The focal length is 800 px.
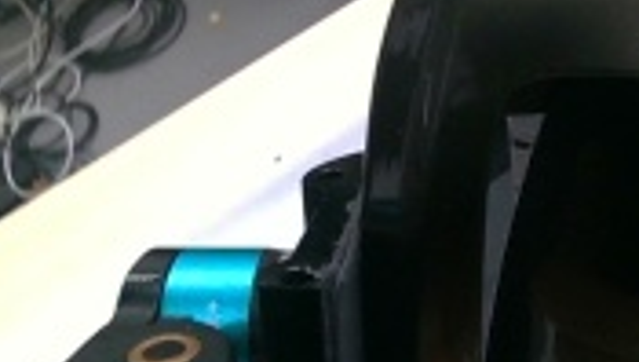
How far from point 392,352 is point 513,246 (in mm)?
17

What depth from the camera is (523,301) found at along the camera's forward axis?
81 millimetres

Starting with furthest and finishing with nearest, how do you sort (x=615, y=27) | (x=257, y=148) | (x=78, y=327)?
(x=257, y=148) > (x=78, y=327) > (x=615, y=27)

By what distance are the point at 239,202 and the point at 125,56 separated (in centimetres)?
115.1

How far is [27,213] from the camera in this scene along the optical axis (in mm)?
416

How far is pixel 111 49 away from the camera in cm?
149.0

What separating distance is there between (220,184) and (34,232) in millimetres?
92

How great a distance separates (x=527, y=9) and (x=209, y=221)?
0.311 meters

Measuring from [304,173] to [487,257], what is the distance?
0.293 metres

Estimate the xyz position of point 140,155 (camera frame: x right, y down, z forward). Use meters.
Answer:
(-0.086, -0.013, 0.418)

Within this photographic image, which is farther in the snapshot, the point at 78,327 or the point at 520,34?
the point at 78,327

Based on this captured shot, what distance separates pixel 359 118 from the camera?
385 mm

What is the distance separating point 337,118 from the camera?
0.390 m

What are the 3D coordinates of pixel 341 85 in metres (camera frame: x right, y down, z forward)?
(0.012, -0.048, 0.403)

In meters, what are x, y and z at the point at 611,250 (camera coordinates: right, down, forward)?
(0.030, 0.007, 0.077)

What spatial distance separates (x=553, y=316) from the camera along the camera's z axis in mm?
80

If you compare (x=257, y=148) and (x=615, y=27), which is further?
(x=257, y=148)

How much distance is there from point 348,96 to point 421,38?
0.320 meters

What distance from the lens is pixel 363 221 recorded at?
0.083 metres

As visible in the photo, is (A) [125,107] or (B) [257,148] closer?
(B) [257,148]

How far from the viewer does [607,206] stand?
0.250 ft

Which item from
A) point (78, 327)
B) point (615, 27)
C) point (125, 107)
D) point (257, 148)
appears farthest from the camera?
point (125, 107)

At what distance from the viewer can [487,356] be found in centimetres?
8.3
